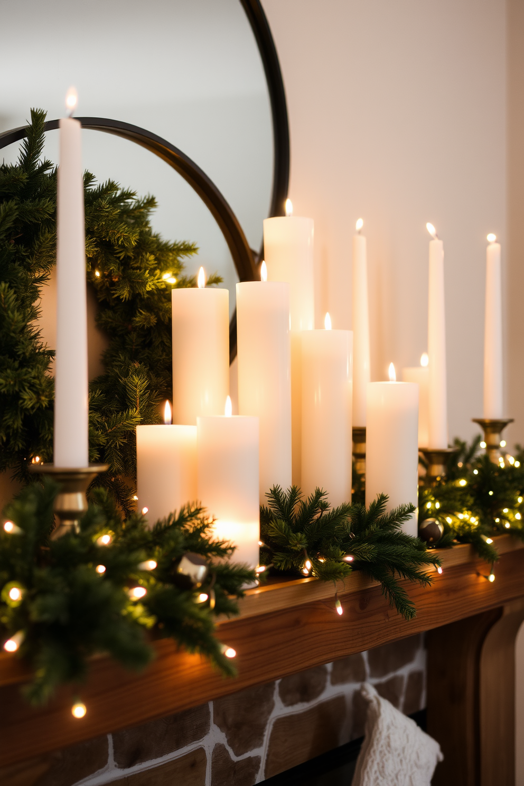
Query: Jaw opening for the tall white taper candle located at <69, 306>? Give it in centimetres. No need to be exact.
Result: 2 centimetres
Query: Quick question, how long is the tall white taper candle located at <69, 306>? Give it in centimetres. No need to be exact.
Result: 26 centimetres
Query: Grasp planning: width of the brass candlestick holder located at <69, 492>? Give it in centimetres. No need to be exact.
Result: 5 centimetres
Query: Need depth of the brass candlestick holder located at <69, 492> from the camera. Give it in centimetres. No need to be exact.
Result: 62 centimetres
